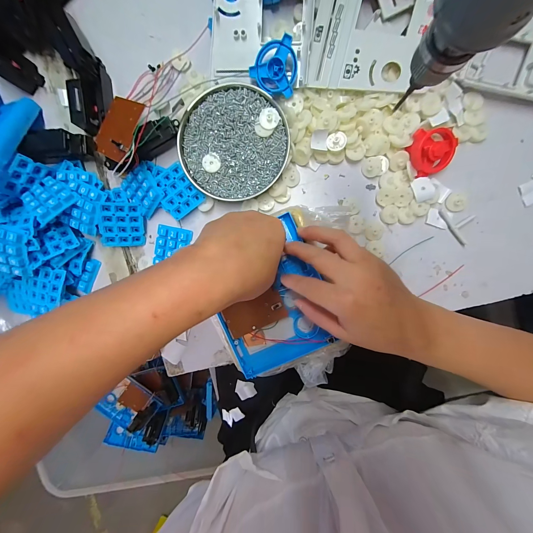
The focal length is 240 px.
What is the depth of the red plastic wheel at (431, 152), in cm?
28.5
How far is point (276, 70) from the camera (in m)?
0.275
